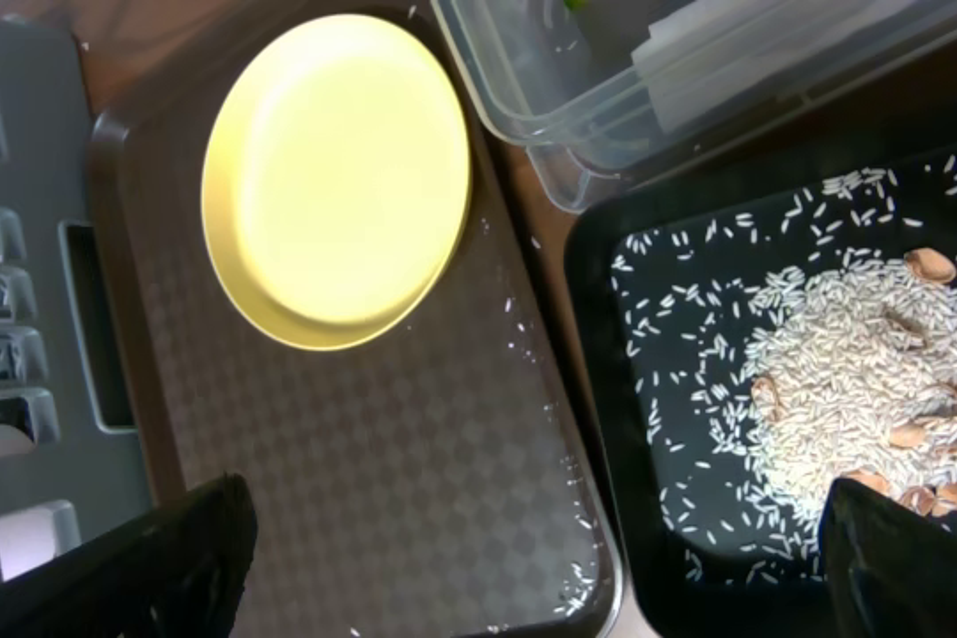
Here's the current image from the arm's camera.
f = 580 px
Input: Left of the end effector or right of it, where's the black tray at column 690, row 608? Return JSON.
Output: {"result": "right"}
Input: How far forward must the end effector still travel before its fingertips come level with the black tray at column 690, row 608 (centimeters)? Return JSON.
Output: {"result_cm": 11}
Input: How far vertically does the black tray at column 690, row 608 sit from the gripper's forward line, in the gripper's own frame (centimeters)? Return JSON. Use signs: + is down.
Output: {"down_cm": 15}
